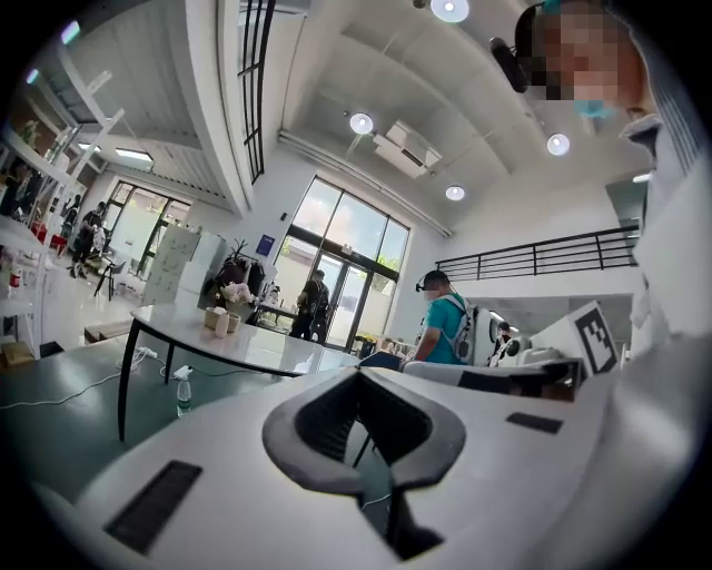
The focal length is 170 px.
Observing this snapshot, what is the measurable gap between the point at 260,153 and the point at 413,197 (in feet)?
15.18

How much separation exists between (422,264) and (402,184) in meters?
2.76

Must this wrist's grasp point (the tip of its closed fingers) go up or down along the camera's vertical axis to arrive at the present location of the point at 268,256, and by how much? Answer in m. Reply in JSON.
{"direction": "up", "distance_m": 0.700}

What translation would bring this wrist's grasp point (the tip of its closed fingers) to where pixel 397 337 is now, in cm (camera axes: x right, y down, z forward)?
(125.9, 153.7, 472.2)

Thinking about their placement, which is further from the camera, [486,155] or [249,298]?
[486,155]

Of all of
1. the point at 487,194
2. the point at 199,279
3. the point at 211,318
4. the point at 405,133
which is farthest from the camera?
the point at 487,194

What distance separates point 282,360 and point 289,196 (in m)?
4.23

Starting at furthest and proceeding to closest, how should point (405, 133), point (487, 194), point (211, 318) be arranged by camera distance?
1. point (487, 194)
2. point (405, 133)
3. point (211, 318)

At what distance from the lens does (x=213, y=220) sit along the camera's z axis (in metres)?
3.06

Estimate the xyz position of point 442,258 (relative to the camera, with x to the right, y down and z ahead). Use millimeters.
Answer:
(3062, -920, 5519)

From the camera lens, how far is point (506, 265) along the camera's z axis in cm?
347.0

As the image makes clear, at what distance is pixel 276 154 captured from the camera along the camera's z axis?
3.68m

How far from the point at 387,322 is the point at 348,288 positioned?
1.57m

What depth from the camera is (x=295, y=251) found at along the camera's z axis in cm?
414.1

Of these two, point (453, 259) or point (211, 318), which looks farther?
point (453, 259)

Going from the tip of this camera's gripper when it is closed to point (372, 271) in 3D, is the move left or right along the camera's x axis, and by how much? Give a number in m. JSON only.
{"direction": "right", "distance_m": 0.486}

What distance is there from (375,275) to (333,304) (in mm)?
1547

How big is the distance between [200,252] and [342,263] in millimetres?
3352

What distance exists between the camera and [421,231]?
5.47 metres

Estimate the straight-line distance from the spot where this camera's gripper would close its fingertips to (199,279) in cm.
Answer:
381.6

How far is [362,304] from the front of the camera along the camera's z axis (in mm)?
4753

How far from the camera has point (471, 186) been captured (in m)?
4.46

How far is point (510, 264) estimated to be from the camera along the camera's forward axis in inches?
133.72

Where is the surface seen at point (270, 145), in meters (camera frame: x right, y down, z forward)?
(-2.151, -3.564, 3.293)

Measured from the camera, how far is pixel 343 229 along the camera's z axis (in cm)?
466.8

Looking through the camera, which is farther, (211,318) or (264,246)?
(264,246)

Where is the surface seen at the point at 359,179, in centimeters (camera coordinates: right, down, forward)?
(13.0, -302.5, 438.0)
